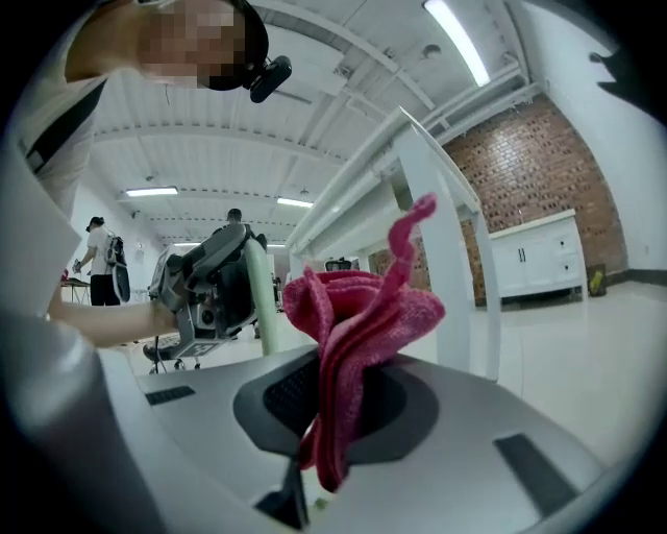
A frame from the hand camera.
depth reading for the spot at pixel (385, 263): 3.0 meters
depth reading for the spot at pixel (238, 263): 0.2 meters
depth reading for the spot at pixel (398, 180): 0.3 meters
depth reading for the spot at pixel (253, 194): 3.4 meters
